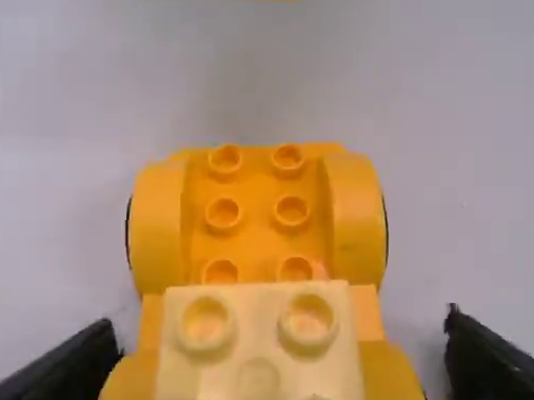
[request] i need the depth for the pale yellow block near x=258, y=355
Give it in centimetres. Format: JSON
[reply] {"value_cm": 6.4}
